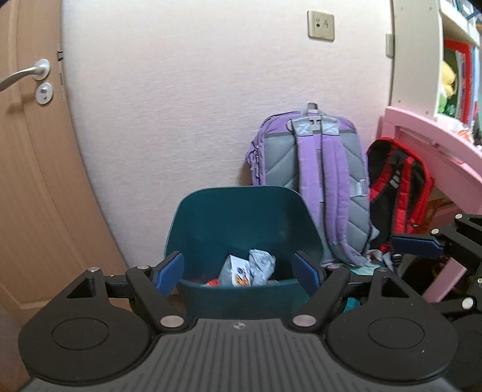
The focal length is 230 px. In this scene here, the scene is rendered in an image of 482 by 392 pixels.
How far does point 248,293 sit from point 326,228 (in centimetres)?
37.3

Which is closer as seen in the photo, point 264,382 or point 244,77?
point 264,382

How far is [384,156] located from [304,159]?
0.31 meters

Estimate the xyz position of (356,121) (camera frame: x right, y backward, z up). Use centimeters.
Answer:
(37.9, -61.1, 25.0)

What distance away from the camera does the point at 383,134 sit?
60.1 centimetres

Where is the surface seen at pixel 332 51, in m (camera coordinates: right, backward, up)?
(0.266, -0.485, 0.416)

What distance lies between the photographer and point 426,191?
0.44 meters

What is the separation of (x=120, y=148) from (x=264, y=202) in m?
0.43

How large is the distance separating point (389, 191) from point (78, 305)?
0.72 metres

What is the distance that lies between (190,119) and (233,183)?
0.23 m

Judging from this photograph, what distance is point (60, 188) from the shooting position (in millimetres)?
468

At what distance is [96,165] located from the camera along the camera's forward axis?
573 mm

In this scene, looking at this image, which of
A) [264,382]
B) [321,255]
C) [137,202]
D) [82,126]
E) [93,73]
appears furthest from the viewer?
[137,202]

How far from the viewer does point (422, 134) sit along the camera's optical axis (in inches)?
17.09

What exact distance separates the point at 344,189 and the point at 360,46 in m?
0.44

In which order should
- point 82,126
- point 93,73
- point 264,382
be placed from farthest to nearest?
1. point 82,126
2. point 93,73
3. point 264,382

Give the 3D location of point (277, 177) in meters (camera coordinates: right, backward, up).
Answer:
(0.098, -0.536, 0.054)

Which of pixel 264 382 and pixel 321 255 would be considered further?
pixel 321 255

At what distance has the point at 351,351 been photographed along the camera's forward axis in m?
0.04

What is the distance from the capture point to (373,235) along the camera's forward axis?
1.795 feet

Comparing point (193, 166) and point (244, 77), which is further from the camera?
point (193, 166)

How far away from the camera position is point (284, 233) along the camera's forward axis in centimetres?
45.0

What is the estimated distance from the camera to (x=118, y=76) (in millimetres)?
454
